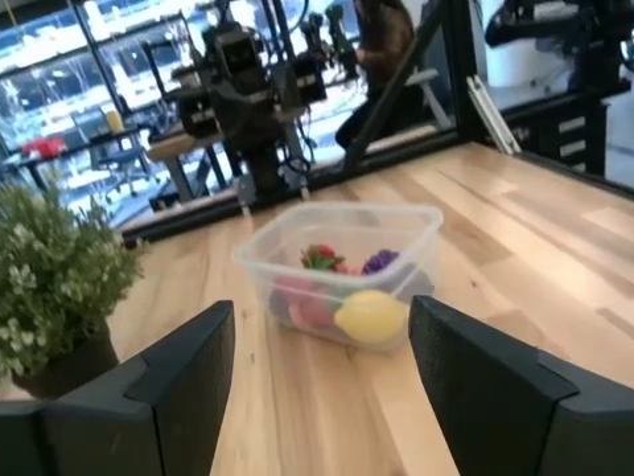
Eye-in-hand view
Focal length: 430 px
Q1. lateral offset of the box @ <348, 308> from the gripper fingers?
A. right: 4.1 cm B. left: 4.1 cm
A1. A

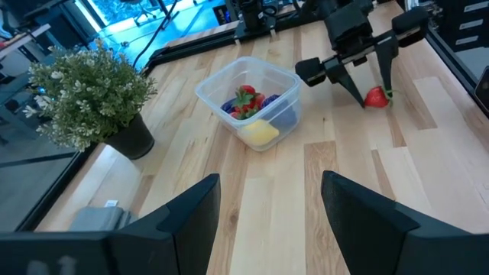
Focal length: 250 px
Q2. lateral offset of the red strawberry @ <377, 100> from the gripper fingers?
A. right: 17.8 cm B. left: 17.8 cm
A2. A

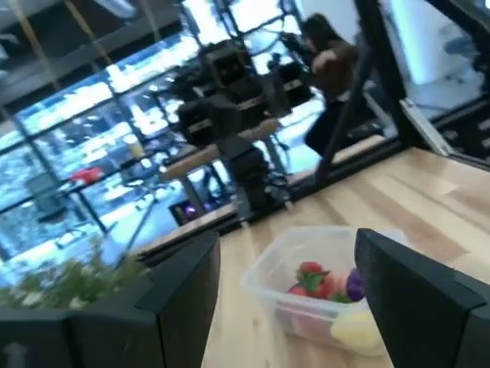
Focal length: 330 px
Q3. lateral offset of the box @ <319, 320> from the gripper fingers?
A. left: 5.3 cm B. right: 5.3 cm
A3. B

